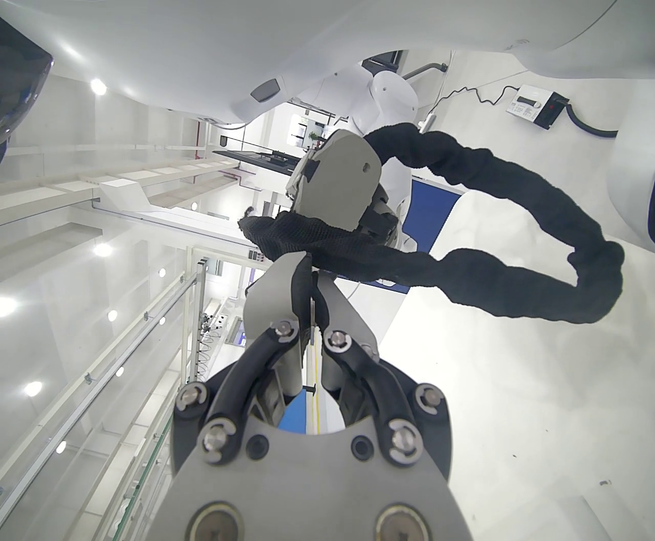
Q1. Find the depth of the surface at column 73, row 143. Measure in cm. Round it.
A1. About 362cm.

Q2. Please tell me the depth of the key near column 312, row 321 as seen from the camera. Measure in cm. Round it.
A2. About 12cm.

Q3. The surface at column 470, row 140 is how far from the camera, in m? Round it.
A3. About 1.51m.

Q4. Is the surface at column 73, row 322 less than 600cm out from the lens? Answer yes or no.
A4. Yes.

